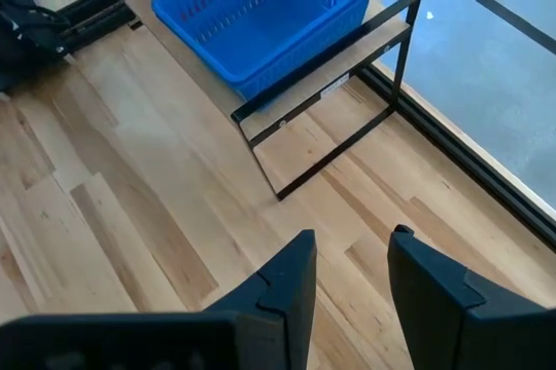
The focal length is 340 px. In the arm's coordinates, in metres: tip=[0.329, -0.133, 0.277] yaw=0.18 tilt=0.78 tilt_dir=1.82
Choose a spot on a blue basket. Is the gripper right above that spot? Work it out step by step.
Blue basket: pixel (255, 37)
Going straight down, the gripper lands at: (350, 308)
Gap right in the picture ~ -0.086 m
Gap up in the picture ~ 0.232 m
Picture right, in the arm's axes = (cos(yaw), sin(yaw)) = (cos(0.18), sin(0.18)) = (0.984, 0.179)
Picture up, in the arm's axes = (-sin(yaw), cos(yaw)) = (-0.179, 0.984)
Move = gap right * picture right + gap up * picture up = -0.086 * (0.984, 0.179) + 0.232 * (-0.179, 0.984) = (-0.126, 0.213) m
Target = tip + move = (0.329, -0.133) + (-0.126, 0.213) = (0.203, 0.080) m
Distance to move = sqrt((-0.126)**2 + 0.213**2) = 0.247 m
Lined up (within 0.02 m)? 0.247 >= 0.02, so no
